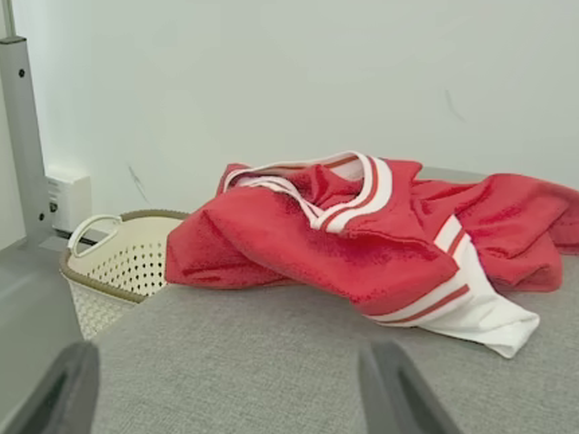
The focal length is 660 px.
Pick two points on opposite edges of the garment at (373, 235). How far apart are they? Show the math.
True span ≈ 19.1 cm
Endpoints: (210, 200), (562, 277)
Span in the image = sqrt((562 - 210)^2 + (277 - 200)^2) = 360 px
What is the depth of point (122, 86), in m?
0.92
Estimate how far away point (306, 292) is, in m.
0.37
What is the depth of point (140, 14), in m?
0.85
